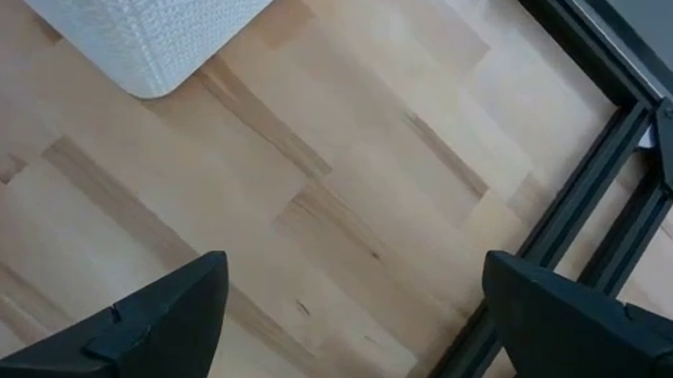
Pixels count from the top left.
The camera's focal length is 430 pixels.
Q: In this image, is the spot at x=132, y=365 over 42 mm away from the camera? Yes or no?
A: Yes.
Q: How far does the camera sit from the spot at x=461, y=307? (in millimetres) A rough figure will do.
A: Roughly 315 mm.
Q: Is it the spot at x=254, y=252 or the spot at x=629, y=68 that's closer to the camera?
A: The spot at x=254, y=252.
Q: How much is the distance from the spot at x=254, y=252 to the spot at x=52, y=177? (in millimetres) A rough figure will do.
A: Roughly 128 mm.
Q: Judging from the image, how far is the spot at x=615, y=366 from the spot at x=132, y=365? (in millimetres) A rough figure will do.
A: Roughly 73 mm.
